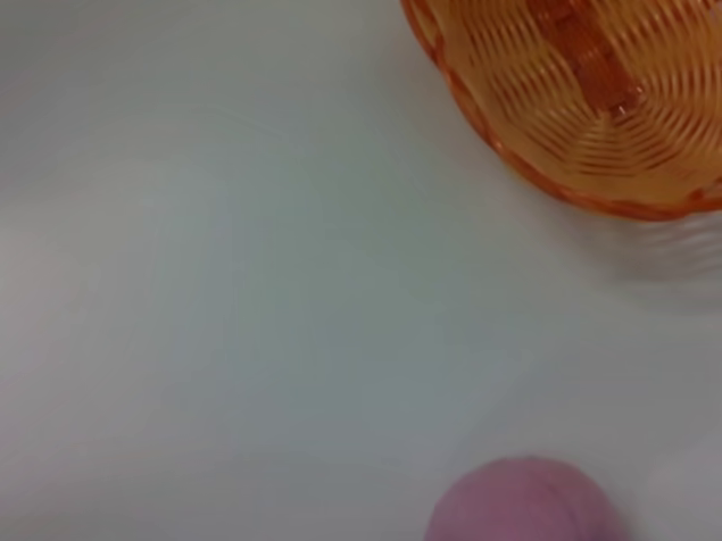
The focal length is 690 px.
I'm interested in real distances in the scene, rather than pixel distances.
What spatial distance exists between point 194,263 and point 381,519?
0.112 metres

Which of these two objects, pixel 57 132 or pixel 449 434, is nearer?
pixel 449 434

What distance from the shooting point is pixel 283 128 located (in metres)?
0.267

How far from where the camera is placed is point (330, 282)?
247 mm

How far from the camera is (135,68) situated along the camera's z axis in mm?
282

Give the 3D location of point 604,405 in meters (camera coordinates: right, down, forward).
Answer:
(0.079, 0.044, 0.225)

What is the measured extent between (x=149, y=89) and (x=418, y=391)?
0.528ft

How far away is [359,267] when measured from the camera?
0.247 meters

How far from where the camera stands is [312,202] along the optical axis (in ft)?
0.842

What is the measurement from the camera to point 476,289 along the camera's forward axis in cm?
24.0

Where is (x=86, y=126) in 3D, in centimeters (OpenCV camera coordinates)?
(-10.9, -5.7, 27.7)

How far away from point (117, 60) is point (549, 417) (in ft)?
0.712

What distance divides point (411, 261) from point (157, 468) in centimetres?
11.2

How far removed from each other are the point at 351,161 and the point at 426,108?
0.035 metres

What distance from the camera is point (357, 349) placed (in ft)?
0.784

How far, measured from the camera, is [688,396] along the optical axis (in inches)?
8.76

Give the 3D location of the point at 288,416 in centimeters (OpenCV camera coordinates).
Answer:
(-2.5, 5.0, 23.5)

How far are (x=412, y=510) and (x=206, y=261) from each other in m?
0.114

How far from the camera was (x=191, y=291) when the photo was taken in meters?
0.253
